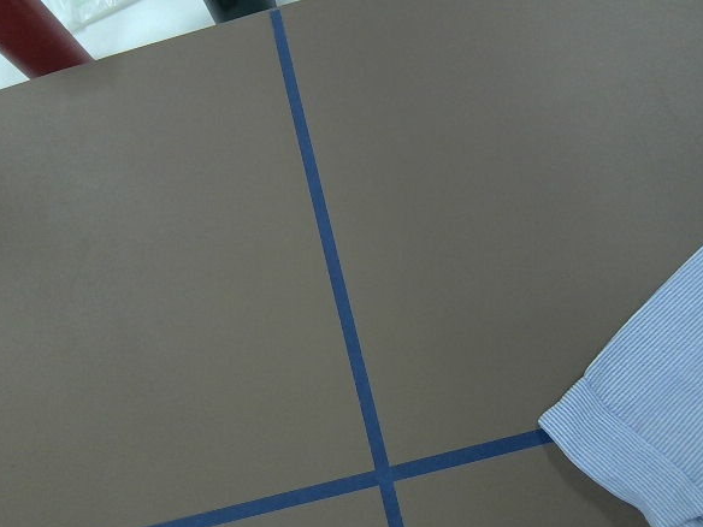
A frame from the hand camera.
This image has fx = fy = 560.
[request] Relative to the camera, is point (569,141) farther off than point (60,30)? Answer yes or no.
[reply] no
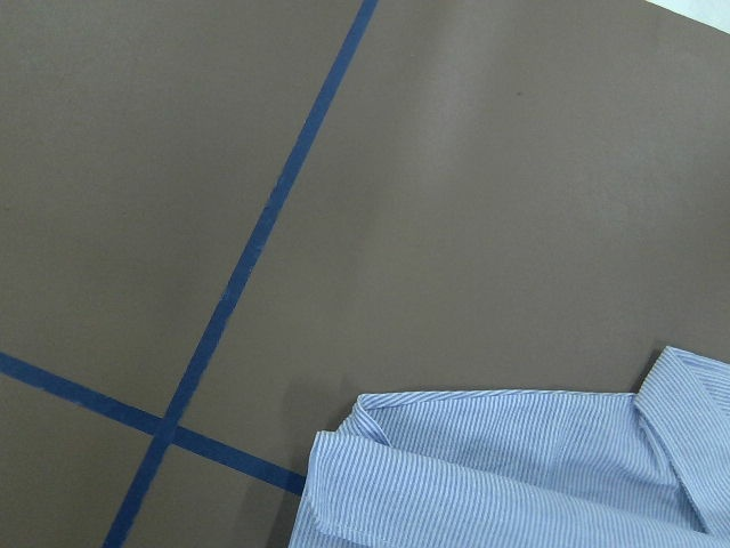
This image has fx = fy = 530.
[request] Relative to the camera, is point (386,111) farther off than point (79,441)? Answer yes or no.
[reply] yes
